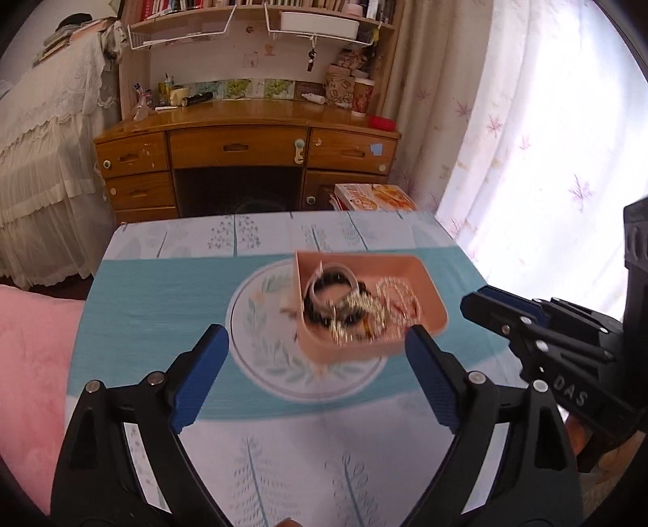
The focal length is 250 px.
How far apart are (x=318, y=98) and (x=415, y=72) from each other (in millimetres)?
513

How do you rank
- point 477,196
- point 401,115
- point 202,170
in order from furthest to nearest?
point 202,170 > point 401,115 > point 477,196

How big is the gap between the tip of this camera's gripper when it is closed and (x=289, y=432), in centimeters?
14.9

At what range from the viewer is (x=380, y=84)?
0.907 meters

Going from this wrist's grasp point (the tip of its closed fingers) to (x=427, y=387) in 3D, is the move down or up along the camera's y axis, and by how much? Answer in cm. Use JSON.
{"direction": "down", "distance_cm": 1.9}

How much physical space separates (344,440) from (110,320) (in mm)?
313

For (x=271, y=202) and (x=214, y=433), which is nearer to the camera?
(x=214, y=433)

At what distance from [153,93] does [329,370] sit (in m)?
1.442

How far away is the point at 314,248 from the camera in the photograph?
38.4 cm

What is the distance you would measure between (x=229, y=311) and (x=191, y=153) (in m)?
0.697

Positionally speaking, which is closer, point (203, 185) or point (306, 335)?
point (306, 335)

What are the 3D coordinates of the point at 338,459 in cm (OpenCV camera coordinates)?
(1.9, 19.3, 17.5)

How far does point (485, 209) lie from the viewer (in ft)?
1.652

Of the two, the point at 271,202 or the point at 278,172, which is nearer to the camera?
the point at 278,172

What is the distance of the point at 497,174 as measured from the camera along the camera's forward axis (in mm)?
449

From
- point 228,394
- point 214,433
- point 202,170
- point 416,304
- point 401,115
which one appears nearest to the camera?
point 214,433

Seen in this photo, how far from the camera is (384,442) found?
0.189 m

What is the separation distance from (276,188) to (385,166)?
0.466m

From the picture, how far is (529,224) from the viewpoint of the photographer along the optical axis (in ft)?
1.231

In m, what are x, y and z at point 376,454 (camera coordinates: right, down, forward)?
(0.057, 0.194, 0.179)

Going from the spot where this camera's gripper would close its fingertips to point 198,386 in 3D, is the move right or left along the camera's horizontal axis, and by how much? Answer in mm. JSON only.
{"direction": "left", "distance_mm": 43}

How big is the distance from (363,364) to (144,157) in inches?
36.46

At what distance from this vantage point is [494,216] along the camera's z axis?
0.475m

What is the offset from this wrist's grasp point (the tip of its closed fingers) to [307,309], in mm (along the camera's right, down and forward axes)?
(-12, 29, 155)

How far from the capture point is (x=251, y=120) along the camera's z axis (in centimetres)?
70.6

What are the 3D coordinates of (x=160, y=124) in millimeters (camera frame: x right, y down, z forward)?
(-549, -454, 653)

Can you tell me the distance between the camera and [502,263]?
45.8 cm
